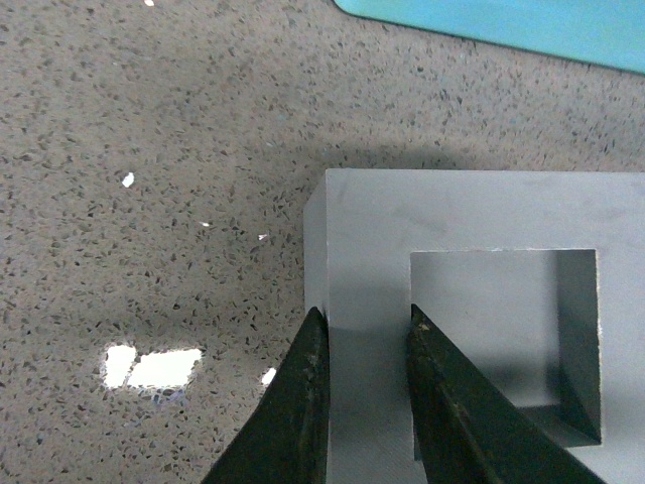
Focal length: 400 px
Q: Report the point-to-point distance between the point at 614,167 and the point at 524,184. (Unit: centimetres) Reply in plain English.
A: About 15.8 centimeters.
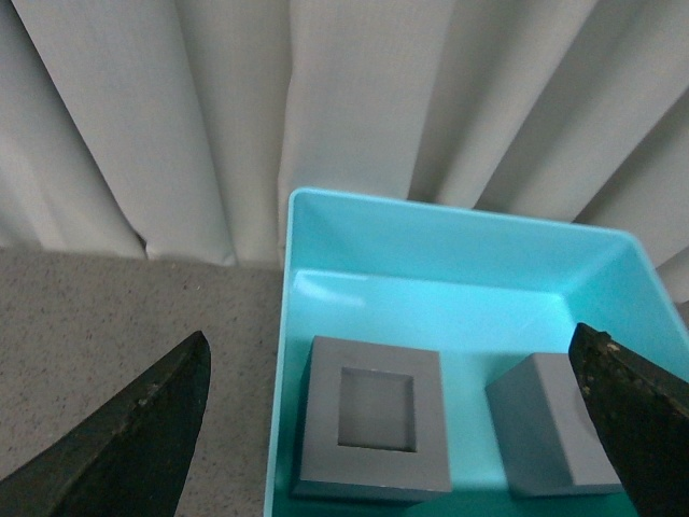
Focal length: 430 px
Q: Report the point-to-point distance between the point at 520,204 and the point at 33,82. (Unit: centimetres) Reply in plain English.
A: About 37.3 centimeters.
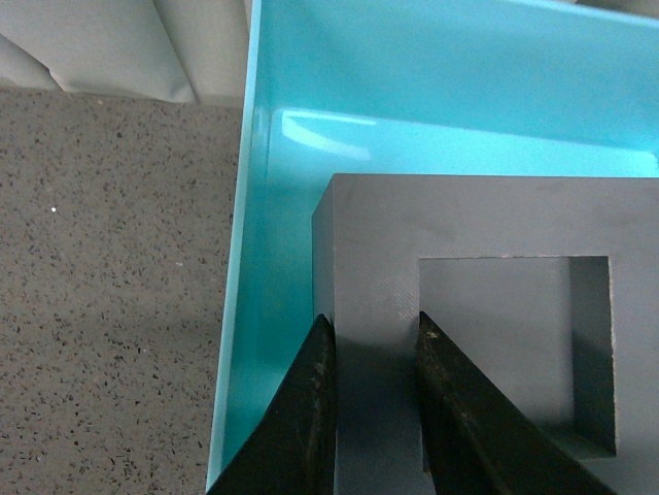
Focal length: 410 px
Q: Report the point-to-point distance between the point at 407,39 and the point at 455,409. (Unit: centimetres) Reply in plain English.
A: About 20.5 centimeters.
